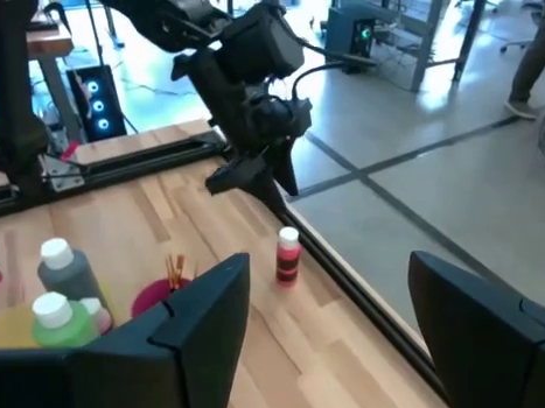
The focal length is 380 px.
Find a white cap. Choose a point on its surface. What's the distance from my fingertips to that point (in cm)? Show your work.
Where the fingertips would meet: at (338, 271), depth ~ 10.9 cm
White cap: at (51, 308), depth ~ 34.4 cm
Forward = object depth - fingertip depth = 34.4 - 10.9 = 23.5 cm
Right of the fingertips ~ -23.9 cm
Down from the fingertips ~ 7.4 cm
Total distance = sqrt(forward**2 + right**2 + down**2) = sqrt(23.5**2 + (-23.9)**2 + 7.4**2) = 34.3 cm
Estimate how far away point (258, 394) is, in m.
0.458
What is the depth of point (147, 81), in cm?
312.0
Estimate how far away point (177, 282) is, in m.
0.422
